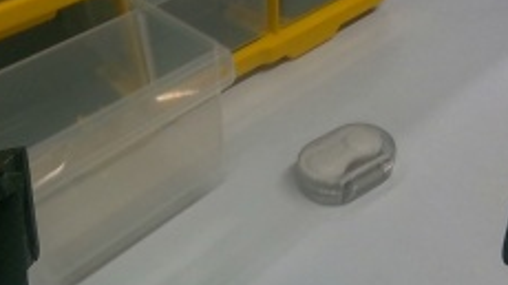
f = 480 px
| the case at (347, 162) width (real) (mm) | 43 |
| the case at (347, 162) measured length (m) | 0.066 |
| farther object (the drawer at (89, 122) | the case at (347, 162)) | case |
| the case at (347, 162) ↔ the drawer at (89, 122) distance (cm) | 15.6 |
